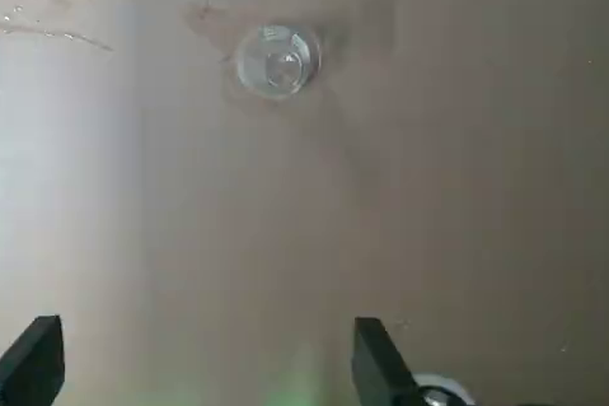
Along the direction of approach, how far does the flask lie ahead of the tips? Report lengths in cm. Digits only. 43.2
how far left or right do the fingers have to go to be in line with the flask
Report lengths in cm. 5.0 right
